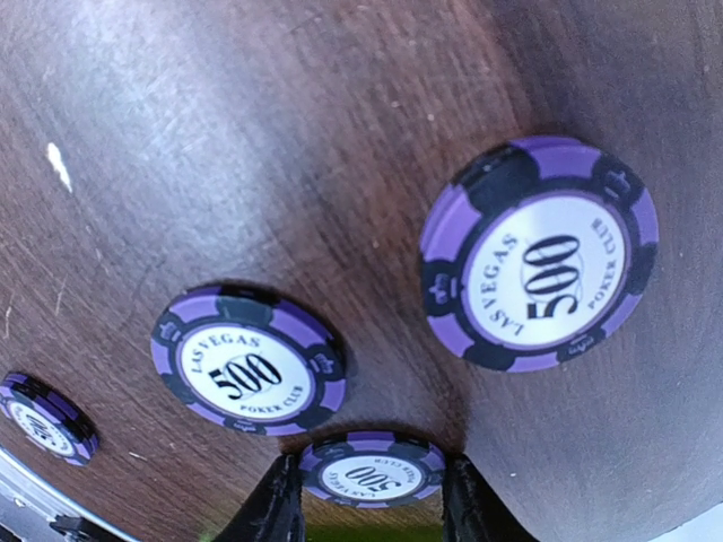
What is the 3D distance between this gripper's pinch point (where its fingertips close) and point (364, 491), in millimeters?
7

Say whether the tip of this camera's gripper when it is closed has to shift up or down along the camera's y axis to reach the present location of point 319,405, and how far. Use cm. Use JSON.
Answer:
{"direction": "up", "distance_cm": 2.7}

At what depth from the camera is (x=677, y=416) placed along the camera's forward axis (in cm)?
8.8

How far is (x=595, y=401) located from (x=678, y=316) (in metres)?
0.029

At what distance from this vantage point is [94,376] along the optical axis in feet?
0.255

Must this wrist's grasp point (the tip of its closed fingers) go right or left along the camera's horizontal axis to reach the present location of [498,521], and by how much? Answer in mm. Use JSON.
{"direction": "right", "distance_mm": 23}

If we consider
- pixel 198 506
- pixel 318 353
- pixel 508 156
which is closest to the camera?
pixel 508 156

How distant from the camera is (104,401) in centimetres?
8.3

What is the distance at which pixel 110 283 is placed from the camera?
6.3cm

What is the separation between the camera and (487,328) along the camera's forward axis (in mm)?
58

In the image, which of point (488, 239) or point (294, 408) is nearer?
point (488, 239)

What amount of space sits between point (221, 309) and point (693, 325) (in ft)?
0.337

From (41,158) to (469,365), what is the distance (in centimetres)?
9.0

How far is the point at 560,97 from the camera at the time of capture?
45 mm

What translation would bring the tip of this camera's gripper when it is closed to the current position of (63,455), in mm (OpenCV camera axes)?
(-107, 11, 1)

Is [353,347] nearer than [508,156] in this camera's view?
No

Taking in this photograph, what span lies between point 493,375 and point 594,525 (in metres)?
0.155

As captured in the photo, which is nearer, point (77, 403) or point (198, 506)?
point (77, 403)

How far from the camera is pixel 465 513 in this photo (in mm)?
70

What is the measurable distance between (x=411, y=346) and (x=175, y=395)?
0.052 meters

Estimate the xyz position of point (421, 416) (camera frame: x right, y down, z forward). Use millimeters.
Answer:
(12, 33, 80)

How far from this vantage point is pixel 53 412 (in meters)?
0.080

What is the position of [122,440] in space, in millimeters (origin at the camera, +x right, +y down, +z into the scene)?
(-76, 53, 94)

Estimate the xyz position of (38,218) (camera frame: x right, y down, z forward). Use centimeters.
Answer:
(-6.3, -1.0, 5.5)

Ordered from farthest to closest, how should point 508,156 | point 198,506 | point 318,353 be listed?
point 198,506 > point 318,353 > point 508,156

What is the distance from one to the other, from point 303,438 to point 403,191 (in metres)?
0.064

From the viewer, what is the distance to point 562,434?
8.7 cm
